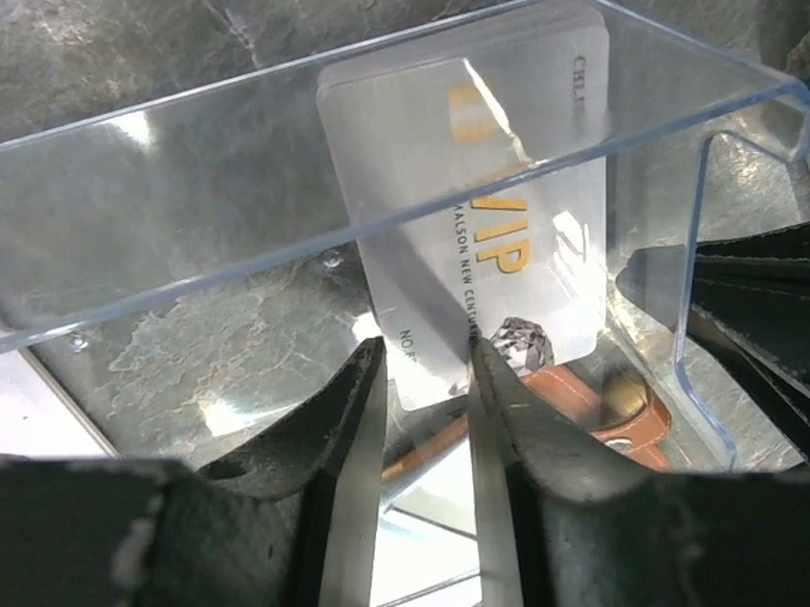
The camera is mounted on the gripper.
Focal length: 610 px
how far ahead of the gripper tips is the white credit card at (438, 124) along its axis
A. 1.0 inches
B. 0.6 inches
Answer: B.
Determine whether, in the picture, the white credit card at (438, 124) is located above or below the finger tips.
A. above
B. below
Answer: A.
